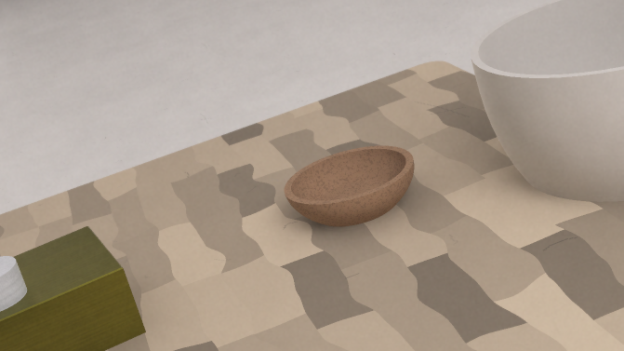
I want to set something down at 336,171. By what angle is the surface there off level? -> 62°
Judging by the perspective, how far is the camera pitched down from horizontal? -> 21°
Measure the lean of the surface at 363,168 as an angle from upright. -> 32°
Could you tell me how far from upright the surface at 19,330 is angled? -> 0°
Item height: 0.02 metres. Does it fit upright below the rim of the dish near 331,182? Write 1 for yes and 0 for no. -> 0
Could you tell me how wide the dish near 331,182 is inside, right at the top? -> 0.05 metres
